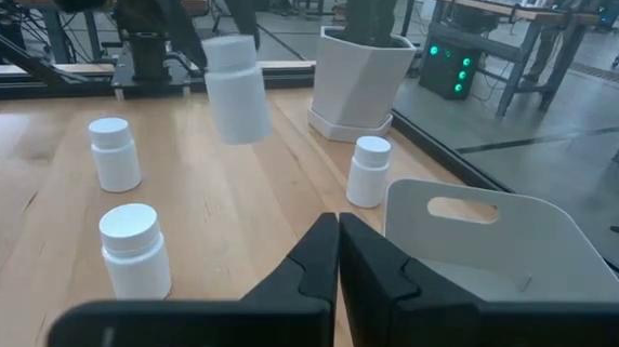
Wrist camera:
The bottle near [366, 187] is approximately four centimetres in width.
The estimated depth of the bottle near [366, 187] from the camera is thirty-eight centimetres.
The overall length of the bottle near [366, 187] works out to eight centimetres.
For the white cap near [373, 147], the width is four centimetres.
